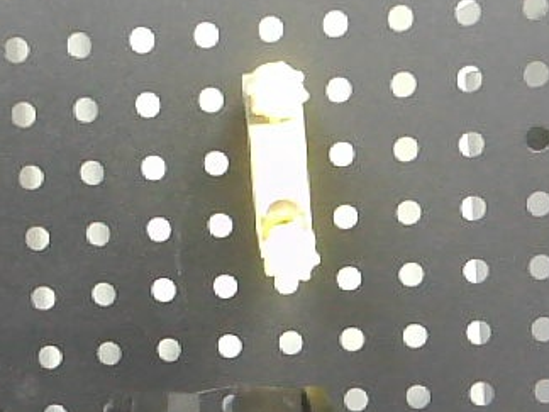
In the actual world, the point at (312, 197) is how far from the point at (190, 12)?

About 5.5 centimetres.

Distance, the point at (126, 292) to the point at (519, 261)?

About 9.9 centimetres.

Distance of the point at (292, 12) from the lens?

About 20.8 centimetres.

